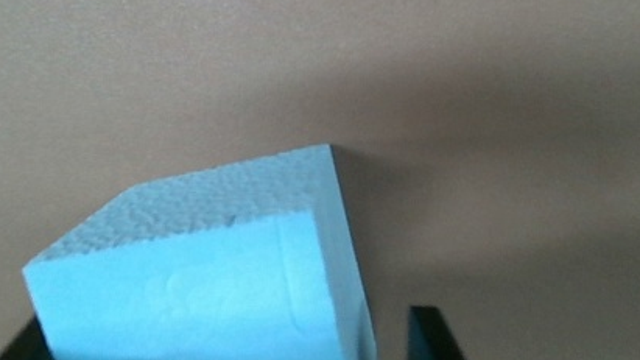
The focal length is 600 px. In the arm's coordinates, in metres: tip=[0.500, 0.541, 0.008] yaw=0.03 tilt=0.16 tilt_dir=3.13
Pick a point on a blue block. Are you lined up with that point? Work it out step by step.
Blue block: pixel (210, 335)
Spot straight below the gripper: (247, 321)
Error right in the picture ≈ 0.006 m, after correcting for the viewing angle (in raw pixels, the point is left of the landing spot)
Error up in the picture ≈ 0.023 m, after correcting for the viewing angle (in raw pixels, the point is below the landing spot)
Picture right, in the arm's axes = (cos(yaw), sin(yaw)) = (cos(0.03), sin(0.03)) = (1.000, 0.030)
Picture up, in the arm's axes = (-sin(yaw), cos(yaw)) = (-0.030, 1.000)
Move = error right × picture right + error up × picture up = 0.006 × (1.000, 0.030) + 0.023 × (-0.030, 1.000) = (0.005, 0.023) m
Goal = tip + move = (0.500, 0.541) + (0.005, 0.023) = (0.505, 0.564) m
Length of the move = √(0.005² + 0.023²) = 0.024 m
Lined up (within 0.02 m)? 0.024 ≥ 0.02, so no
